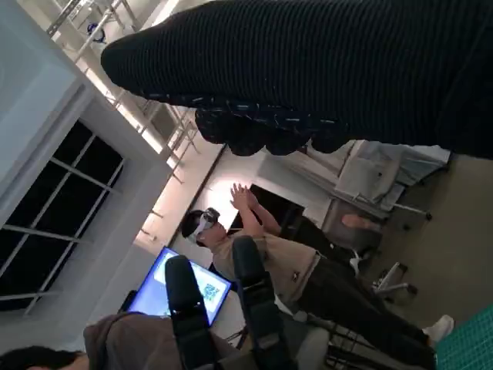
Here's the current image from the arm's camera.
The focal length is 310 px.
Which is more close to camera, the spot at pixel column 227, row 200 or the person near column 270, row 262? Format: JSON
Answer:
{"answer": "person near column 270, row 262"}
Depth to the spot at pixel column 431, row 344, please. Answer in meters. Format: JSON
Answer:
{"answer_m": 1.66}
